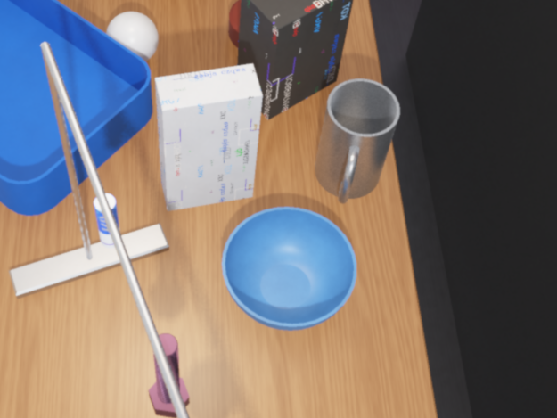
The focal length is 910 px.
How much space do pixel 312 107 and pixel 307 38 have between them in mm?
112

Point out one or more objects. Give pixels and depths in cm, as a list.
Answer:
- box [208,135]: 86.4 cm
- mug [353,149]: 90.2 cm
- ball [135,33]: 101.7 cm
- bowl [289,268]: 93.5 cm

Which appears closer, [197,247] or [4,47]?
[197,247]

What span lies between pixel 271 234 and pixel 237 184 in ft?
0.217

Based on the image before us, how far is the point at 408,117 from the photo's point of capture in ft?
6.065

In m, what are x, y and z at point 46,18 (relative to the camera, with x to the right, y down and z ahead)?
(-0.275, -0.226, 1.067)

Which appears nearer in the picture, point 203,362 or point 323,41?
point 203,362

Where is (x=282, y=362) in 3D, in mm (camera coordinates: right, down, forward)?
(3, 150, 885)

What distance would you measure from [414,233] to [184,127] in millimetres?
934

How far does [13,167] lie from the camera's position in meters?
0.974

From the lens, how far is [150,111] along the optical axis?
39.93 inches

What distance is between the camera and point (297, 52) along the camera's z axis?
96.5 cm

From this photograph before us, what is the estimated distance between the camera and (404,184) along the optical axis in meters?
1.762

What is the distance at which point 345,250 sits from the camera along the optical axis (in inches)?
35.71

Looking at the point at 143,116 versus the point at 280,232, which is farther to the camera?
the point at 143,116

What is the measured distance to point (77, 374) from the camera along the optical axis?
86.2cm

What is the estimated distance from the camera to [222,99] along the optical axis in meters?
0.825

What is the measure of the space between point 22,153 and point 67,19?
17.0cm
